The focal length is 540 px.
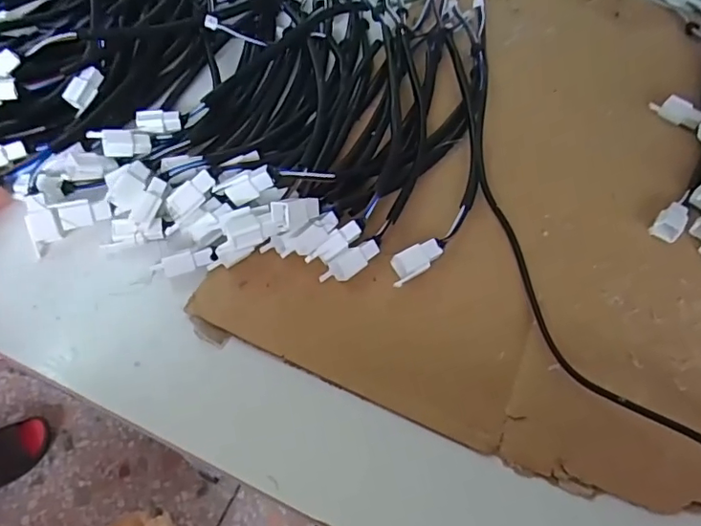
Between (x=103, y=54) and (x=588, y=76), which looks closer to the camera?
(x=103, y=54)

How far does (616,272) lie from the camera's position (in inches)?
13.53

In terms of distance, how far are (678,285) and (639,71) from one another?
225mm

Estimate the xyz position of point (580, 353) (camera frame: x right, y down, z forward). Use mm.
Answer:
(131, 51, 304)

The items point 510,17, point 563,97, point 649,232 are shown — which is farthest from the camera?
point 510,17

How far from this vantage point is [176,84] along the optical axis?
42.6 centimetres

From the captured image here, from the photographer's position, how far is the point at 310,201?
12.29 inches

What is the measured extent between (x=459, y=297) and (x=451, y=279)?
0.042 feet

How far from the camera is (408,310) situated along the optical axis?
315 millimetres

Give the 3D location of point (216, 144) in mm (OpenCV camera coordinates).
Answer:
(-100, -88, 400)

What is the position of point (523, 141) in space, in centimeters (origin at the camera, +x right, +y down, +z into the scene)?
(13.2, -9.3, 40.8)

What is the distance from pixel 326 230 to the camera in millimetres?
323

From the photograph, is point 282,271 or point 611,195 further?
point 611,195

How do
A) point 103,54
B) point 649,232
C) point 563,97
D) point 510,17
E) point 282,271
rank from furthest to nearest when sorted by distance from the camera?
1. point 510,17
2. point 563,97
3. point 103,54
4. point 649,232
5. point 282,271

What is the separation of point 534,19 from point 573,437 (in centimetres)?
40.4

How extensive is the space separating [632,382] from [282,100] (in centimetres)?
31.6

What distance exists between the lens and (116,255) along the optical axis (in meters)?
0.336

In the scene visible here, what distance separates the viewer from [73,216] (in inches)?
13.26

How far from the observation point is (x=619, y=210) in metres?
0.377

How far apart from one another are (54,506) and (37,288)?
0.845 meters

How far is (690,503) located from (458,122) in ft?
0.926

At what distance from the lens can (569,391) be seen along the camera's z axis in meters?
0.295

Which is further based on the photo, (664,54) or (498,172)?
(664,54)
